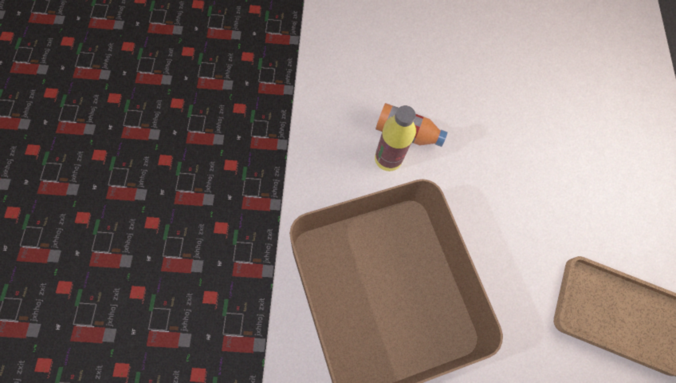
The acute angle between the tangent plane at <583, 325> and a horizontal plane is 0 deg.
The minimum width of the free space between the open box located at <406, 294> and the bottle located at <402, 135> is 5.9 cm.
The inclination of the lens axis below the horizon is 70 deg.
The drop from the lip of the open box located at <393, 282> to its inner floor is 9.8 cm.
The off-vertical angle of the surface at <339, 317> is 90 deg.
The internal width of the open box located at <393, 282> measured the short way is 24.5 cm.
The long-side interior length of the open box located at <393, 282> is 27.4 cm.
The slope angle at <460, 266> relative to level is 90 deg.
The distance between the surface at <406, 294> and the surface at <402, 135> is 26.4 cm.
